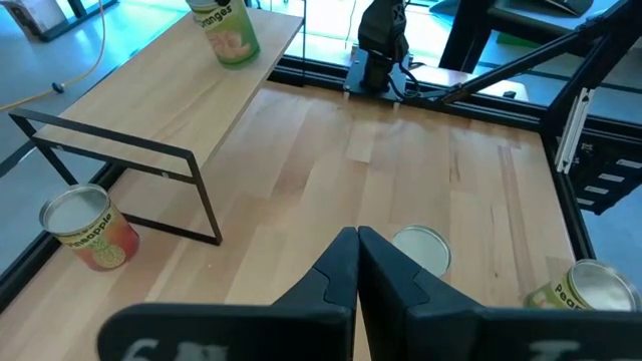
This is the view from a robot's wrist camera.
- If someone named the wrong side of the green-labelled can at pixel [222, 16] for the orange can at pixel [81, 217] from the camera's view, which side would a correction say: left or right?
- left
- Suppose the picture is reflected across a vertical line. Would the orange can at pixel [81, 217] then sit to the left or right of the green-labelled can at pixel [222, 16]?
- right
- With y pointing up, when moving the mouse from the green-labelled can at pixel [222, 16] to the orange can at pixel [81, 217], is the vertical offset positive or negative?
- negative
